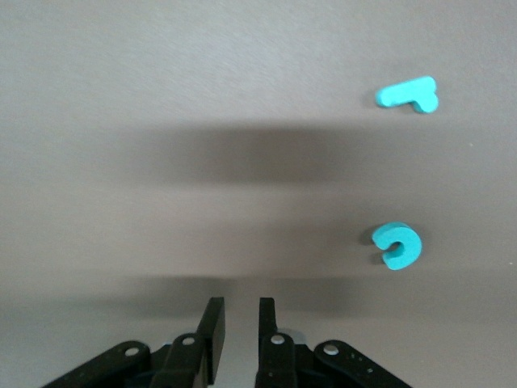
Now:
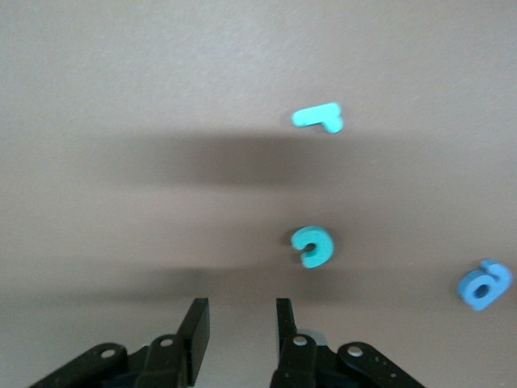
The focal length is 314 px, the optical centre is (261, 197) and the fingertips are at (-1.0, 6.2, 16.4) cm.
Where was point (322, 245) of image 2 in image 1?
[409, 243]
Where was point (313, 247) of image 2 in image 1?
[399, 245]
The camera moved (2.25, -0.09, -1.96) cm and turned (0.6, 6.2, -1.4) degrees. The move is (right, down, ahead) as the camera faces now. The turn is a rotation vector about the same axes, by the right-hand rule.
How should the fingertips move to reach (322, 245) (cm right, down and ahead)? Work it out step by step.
Match in image 1: (409, 243)
Lens distortion: small
Corrected for the turn = (409, 243) rotated by (-0.6, -6.2, 1.4) degrees = (368, 247)
Parallax in x = 368 - 322 = 46 px
Pixels from centre = 368 - 261 = 107 px
Depth = (focal length * move right - pixels from centre * move ahead) / parallax = (314 * 2.25 - 107 * (-1.96)) / 46 = (706.5 - (-209.72)) / 46 = 916.22 / 46 = 19.9 cm
Right of the camera = (x - centre x) * depth / focal length = (322 - 261) * 19.9 / 314 = 3.9 cm
Down from the camera = (y - centre y) * depth / focal length = (245 - 197) * 19.9 / 314 = 3.0 cm
From the fingertips = (right, down, depth) - fingertips = (3.9, 3.0, 19.9) - (-1.0, 6.2, 16.4) = (4.9, -3.2, 3.5) cm
Would closing now pinch that exact spot? no
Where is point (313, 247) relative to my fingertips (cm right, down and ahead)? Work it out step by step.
Match in image 1: (399, 245)
Lens distortion: small
Corrected for the turn = (399, 245) rotated by (-0.6, -6.2, 1.4) degrees = (359, 249)
Parallax in x = 359 - 313 = 46 px
Pixels from centre = 359 - 261 = 98 px
Depth = (focal length * move right - pixels from centre * move ahead) / parallax = (314 * 2.25 - 98 * (-1.96)) / 46 = (706.5 - (-192.08)) / 46 = 898.58 / 46 = 19.5 cm
Right of the camera = (x - centre x) * depth / focal length = (313 - 261) * 19.5 / 314 = 3.2 cm
Down from the camera = (y - centre y) * depth / focal length = (247 - 197) * 19.5 / 314 = 3.1 cm
From the fingertips = (right, down, depth) - fingertips = (3.2, 3.1, 19.5) - (-1.0, 6.2, 16.4) = (4.2, -3.1, 3.1) cm
Would closing now pinch that exact spot? no
